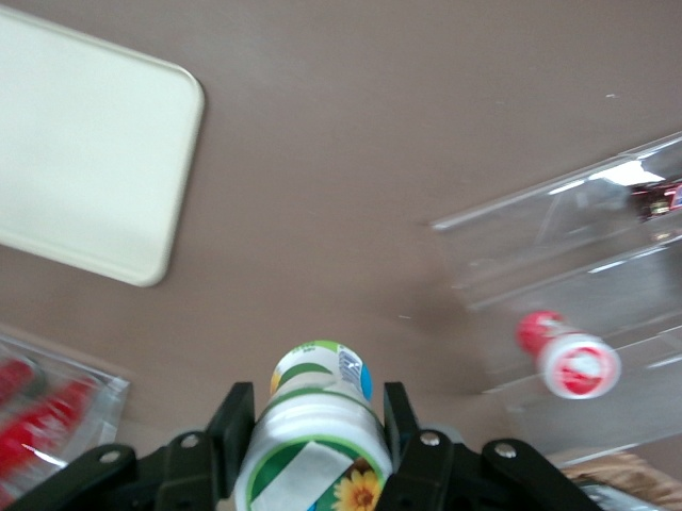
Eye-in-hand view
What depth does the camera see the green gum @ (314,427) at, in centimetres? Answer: 13.2
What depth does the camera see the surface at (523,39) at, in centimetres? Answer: 45.3
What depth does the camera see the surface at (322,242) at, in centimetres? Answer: 50.5
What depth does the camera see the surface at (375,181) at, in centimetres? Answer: 48.8
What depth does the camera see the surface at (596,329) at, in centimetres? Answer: 51.1
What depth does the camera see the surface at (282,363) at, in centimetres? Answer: 20.6
